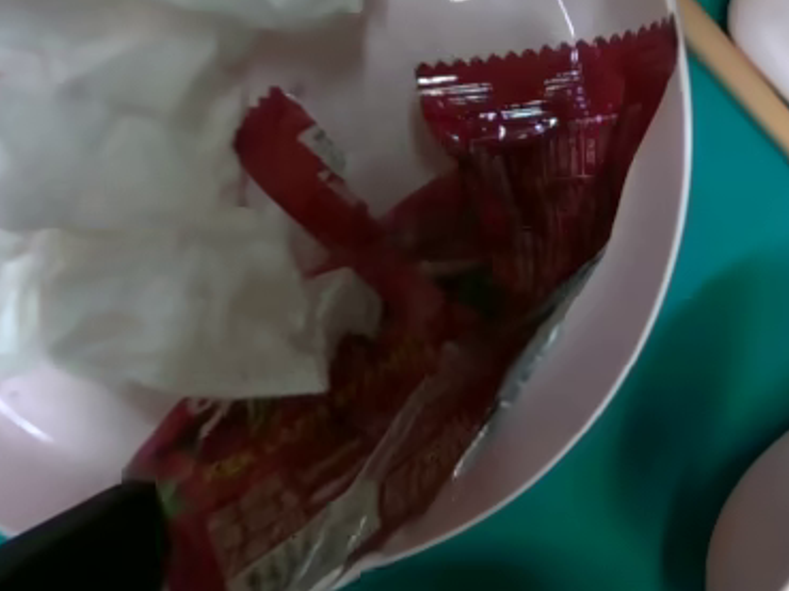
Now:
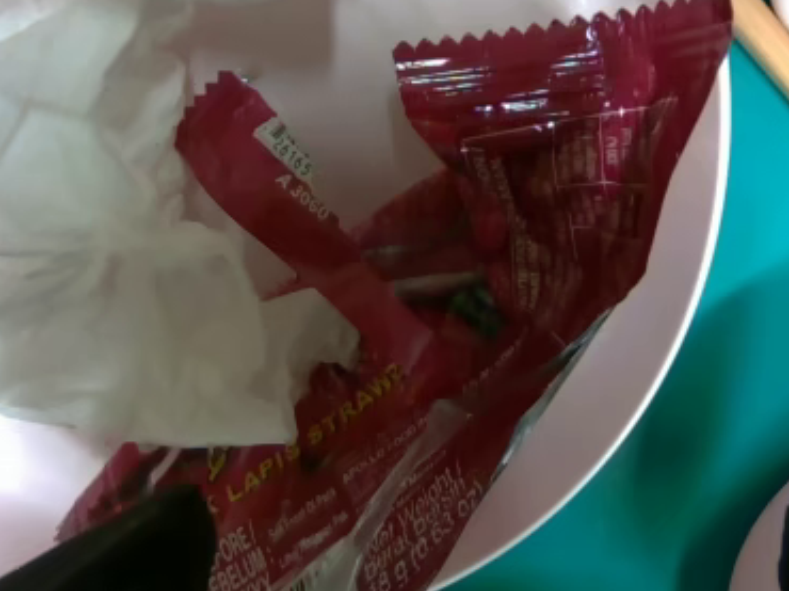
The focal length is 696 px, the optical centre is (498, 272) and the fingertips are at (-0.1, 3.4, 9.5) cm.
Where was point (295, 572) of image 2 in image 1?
[322, 506]
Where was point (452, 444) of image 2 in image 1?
[459, 396]
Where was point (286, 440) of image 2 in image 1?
[321, 392]
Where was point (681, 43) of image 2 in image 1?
[643, 63]
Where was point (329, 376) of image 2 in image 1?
[354, 347]
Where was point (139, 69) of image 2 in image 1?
[209, 84]
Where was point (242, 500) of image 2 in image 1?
[277, 451]
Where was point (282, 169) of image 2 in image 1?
[321, 166]
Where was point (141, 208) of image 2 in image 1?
[205, 197]
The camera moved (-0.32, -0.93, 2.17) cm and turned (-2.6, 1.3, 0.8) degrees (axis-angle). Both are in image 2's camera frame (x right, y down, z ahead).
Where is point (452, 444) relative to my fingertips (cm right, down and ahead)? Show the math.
In image 1: (459, 396)
Lens distortion: small
Without the rotation = (459, 396) rotated by (2.6, -1.3, -0.8) degrees = (445, 364)
Disparity in y = 364 - 444 = -80 px
Pixels from centre = 364 - 272 = 92 px
Depth = (focal length * move down - pixels from centre * move ahead) / disparity = (696 * (-0.93) - 92 * 2.17) / (-80) = (-647.28 - 199.64) / (-80) = -846.92 / (-80) = 10.6 cm
Right of the camera = (x - centre x) * depth / focal length = (452 - 498) * 10.6 / 696 = -0.7 cm
Down from the camera = (y - centre y) * depth / focal length = (444 - 272) * 10.6 / 696 = 2.6 cm
Offset = (right, down, depth) - fingertips = (-0.7, 2.6, 10.6) - (-0.1, 3.4, 9.5) = (-0.6, -0.8, 1.1) cm
Would the fingertips close on that exact spot? maybe
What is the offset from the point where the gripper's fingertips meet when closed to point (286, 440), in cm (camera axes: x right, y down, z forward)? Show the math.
In image 1: (321, 392)
Lens distortion: small
Without the rotation = (321, 392) rotated by (2.6, -1.3, -0.8) degrees = (307, 363)
Disparity in y = 363 - 440 = -77 px
Pixels from centre = 363 - 272 = 91 px
Depth = (focal length * move down - pixels from centre * move ahead) / disparity = (696 * (-0.93) - 91 * 2.17) / (-77) = (-647.28 - 197.47) / (-77) = -844.75 / (-77) = 11.0 cm
Right of the camera = (x - centre x) * depth / focal length = (286 - 498) * 11.0 / 696 = -3.4 cm
Down from the camera = (y - centre y) * depth / focal length = (440 - 272) * 11.0 / 696 = 2.7 cm
Offset = (right, down, depth) - fingertips = (-3.4, 2.7, 11.0) - (-0.1, 3.4, 9.5) = (-3.3, -0.7, 1.5) cm
Would the fingertips close on that exact spot? no
